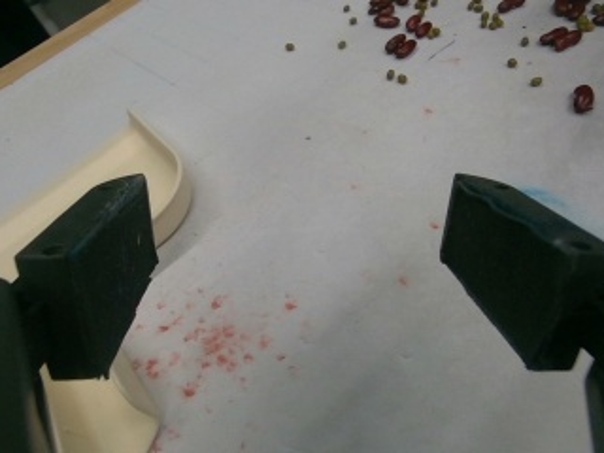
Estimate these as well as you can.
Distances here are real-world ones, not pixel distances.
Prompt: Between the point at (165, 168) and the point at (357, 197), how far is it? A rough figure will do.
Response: Approximately 107 mm

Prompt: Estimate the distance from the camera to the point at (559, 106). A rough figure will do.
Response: Approximately 200 mm

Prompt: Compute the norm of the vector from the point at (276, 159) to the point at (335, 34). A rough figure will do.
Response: Approximately 115 mm

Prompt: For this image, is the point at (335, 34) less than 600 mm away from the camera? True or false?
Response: True

